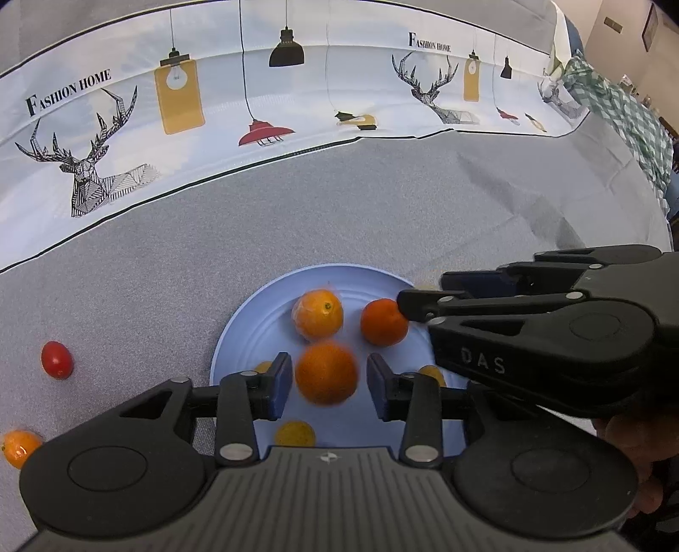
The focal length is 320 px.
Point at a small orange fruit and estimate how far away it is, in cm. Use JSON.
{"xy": [317, 311], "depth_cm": 22.0}
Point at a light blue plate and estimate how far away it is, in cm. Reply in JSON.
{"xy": [260, 330], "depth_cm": 23.3}
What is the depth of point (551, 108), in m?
0.699
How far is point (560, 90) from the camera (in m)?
0.671
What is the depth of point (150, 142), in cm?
34.3
